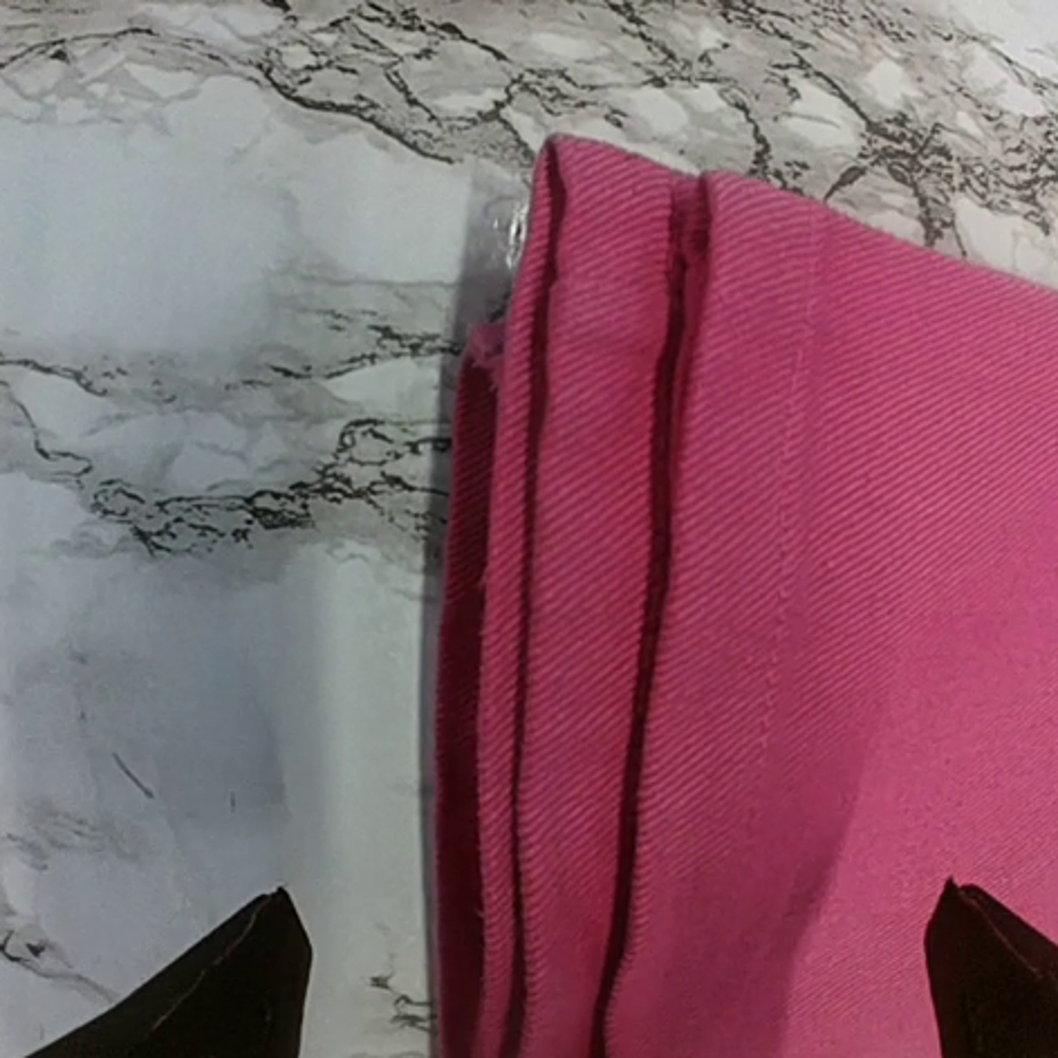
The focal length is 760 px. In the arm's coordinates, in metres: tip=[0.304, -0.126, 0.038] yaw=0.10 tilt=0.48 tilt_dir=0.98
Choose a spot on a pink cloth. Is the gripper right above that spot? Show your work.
Pink cloth: pixel (888, 606)
Where the gripper would land: (589, 900)
Gap right in the picture ≈ 0.053 m
Gap up in the picture ≈ 0.041 m
Picture right, in the arm's axes = (cos(yaw), sin(yaw)) = (cos(0.10), sin(0.10)) = (0.995, 0.100)
Picture up, in the arm's axes = (-sin(yaw), cos(yaw)) = (-0.100, 0.995)
Move = gap right × picture right + gap up × picture up = 0.053 × (0.995, 0.100) + 0.041 × (-0.100, 0.995) = (0.049, 0.046) m
Target = tip + move = (0.304, -0.126) + (0.049, 0.046) = (0.353, -0.080) m
Length of the move = √(0.049² + 0.046²) = 0.067 m
Lined up (within 0.02 m)? 0.067 ≥ 0.02, so no
